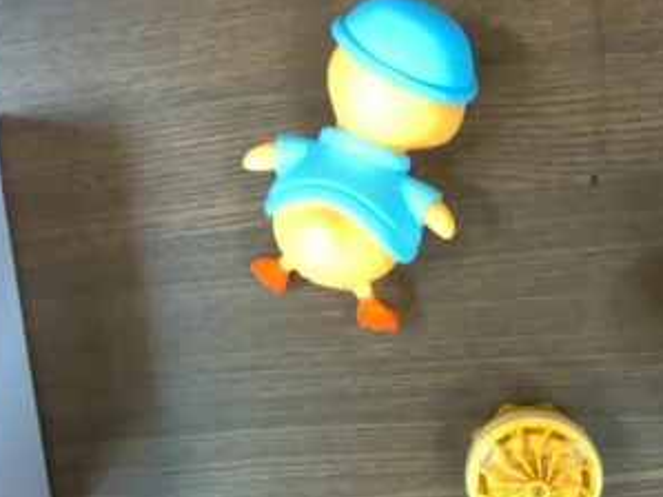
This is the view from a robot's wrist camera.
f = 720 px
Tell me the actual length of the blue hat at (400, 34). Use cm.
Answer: I make the blue hat at (400, 34) about 4.5cm.
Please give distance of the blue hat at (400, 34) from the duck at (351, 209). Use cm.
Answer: It comes to 5.9cm.
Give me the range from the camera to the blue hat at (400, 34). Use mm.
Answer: It's about 235mm away.
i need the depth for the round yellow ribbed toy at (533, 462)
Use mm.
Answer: It's 269mm away.
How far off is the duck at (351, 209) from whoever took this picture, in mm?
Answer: The camera is 240mm from the duck at (351, 209).
